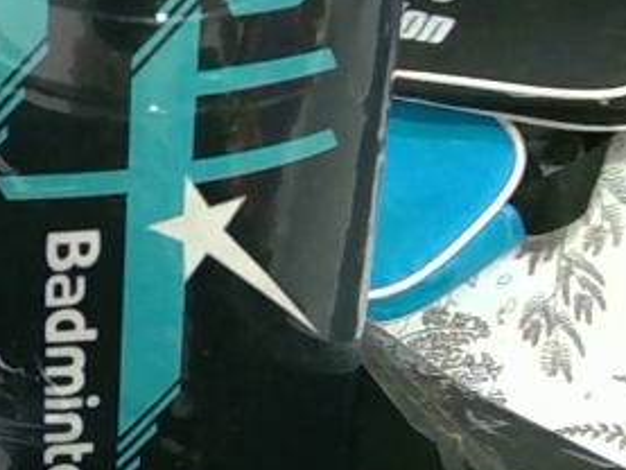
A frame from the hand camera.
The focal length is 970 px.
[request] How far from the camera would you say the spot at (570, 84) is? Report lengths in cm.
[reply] 35.7 cm.
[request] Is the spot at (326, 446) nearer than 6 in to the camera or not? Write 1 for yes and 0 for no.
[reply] 1
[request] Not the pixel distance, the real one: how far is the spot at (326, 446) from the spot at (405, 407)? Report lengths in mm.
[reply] 9 mm.
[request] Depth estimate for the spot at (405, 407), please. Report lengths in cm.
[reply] 10.8 cm.
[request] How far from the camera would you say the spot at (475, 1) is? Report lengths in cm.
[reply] 39.2 cm.
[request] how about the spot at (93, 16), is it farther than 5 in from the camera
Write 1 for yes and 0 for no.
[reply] 0
